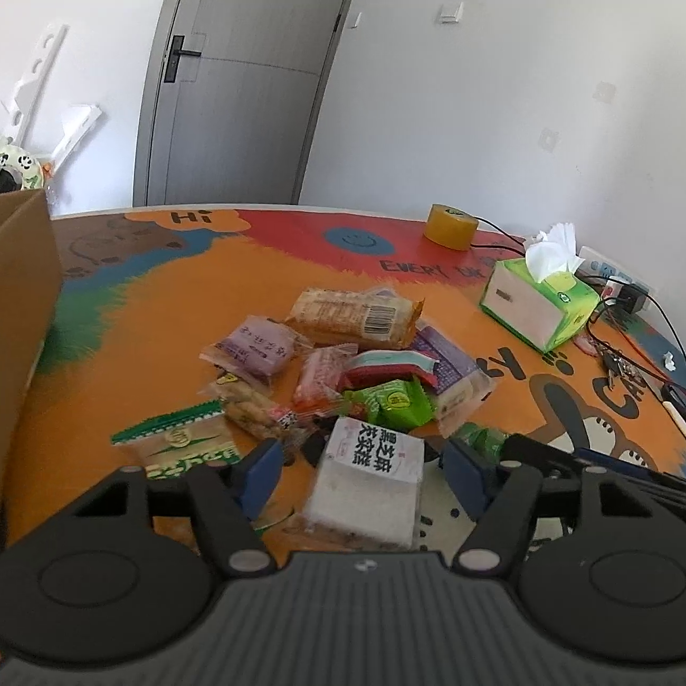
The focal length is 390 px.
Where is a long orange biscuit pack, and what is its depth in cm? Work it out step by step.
Location: (352, 314)
Opposite edges: (290, 309), (417, 319)
Size in pixels = sqrt((417 - 290)**2 + (319 - 309)**2) = 127 px
True size ~ 9.0 cm
Distance = focal length * true size / size in pixels = 390 * 9.0 / 127 = 27.6 cm
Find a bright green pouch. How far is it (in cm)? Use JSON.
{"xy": [394, 404], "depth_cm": 21.3}
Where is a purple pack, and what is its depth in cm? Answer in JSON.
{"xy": [255, 351], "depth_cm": 23.1}
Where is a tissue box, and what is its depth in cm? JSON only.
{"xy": [540, 301], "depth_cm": 36.1}
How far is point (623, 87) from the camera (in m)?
0.566
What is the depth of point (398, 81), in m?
1.179
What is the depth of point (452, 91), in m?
0.990
